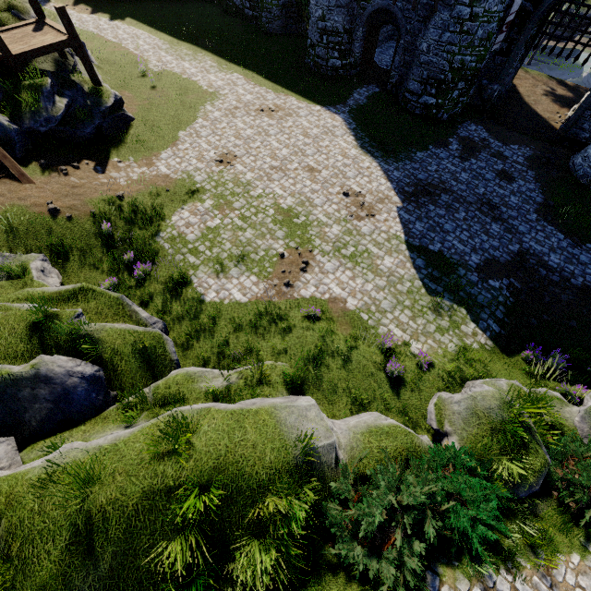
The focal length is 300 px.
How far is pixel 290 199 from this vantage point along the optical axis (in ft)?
47.3

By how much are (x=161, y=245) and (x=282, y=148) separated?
28.7 ft

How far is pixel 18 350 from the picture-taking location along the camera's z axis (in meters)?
7.80

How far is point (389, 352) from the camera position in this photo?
9.96 meters

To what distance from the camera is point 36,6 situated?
1449 cm

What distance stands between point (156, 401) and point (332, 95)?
21539 mm

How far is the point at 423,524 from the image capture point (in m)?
5.83

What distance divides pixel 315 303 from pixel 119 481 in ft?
26.2

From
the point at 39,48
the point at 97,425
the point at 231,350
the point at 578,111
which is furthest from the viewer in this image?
the point at 578,111

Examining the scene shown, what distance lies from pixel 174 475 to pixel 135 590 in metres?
1.77

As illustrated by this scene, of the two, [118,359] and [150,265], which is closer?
[118,359]

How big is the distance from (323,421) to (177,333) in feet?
21.4

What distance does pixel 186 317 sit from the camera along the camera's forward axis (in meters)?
11.0

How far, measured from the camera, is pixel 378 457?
675 cm

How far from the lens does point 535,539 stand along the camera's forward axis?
20.3 ft

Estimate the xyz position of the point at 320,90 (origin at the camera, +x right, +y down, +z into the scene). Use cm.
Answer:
(177, -1429, 2055)

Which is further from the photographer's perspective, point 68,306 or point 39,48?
point 39,48

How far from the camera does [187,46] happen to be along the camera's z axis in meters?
23.0

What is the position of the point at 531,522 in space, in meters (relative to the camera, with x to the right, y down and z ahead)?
(5.08, 4.88, 6.36)

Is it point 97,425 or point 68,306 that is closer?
point 97,425

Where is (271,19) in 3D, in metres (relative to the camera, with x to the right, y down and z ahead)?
(-1.94, -22.68, 24.31)

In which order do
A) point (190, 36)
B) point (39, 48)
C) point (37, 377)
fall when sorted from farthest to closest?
1. point (190, 36)
2. point (39, 48)
3. point (37, 377)

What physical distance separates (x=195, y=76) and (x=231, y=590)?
2622cm
